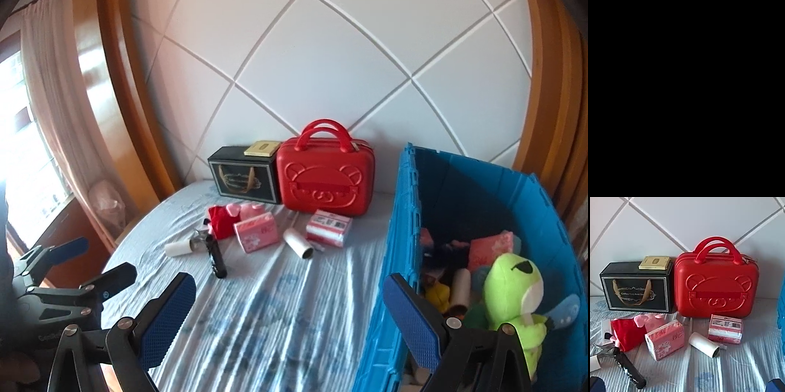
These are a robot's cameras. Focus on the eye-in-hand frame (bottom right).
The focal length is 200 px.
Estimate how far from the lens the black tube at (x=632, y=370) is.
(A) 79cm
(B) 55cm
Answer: B
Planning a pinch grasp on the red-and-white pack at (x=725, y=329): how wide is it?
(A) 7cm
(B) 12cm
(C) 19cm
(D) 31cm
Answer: B
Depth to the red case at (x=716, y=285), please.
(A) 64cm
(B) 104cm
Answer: A
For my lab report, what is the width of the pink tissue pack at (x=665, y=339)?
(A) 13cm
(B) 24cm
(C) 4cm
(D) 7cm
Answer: A
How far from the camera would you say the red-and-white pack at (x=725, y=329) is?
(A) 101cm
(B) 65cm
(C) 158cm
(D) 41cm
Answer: B
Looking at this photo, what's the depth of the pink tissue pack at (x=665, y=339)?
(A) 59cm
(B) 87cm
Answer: A
